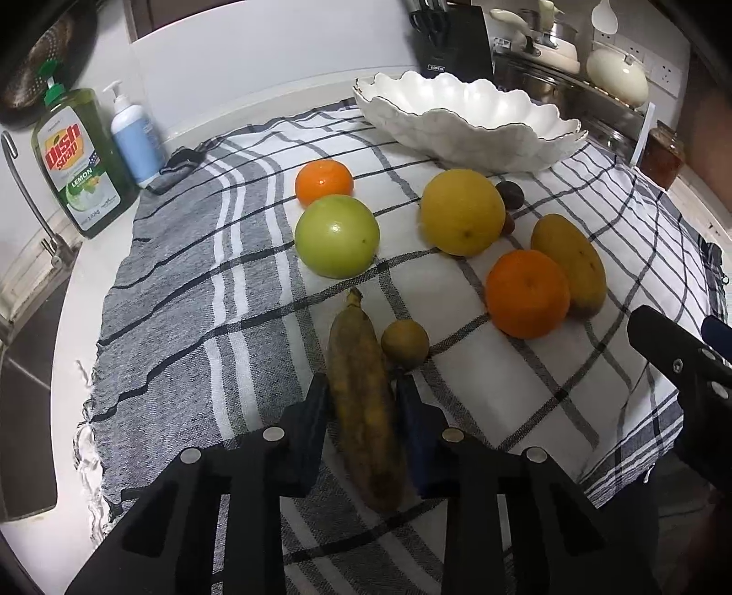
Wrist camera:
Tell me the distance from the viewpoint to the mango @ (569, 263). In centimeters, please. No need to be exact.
13

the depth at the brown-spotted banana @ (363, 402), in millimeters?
101

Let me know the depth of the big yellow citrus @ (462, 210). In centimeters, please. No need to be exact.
14

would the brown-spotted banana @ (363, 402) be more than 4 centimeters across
No.

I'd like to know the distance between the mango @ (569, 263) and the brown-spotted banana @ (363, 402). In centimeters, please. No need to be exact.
14

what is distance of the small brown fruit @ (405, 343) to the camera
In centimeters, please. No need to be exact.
13

